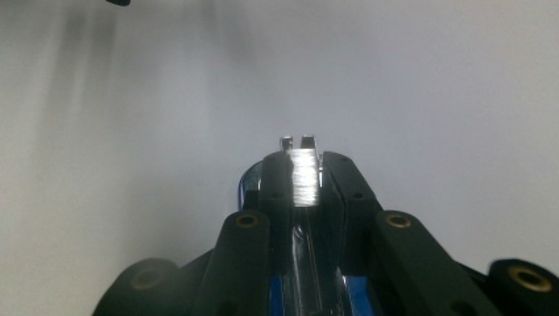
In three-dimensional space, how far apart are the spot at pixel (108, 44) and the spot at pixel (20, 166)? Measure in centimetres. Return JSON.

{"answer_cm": 10.4}

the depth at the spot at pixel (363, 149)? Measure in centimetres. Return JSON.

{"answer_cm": 16.5}

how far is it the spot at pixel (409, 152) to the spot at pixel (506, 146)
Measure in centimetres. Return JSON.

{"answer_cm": 5.7}

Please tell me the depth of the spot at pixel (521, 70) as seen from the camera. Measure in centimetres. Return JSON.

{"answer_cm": 19.4}

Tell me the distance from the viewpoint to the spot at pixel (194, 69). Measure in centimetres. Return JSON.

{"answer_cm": 19.7}

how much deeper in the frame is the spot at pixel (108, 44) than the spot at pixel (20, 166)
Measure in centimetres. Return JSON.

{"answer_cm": 5.0}

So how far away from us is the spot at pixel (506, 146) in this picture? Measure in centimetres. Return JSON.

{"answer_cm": 16.4}

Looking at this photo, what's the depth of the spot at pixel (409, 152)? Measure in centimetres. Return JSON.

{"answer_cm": 16.3}

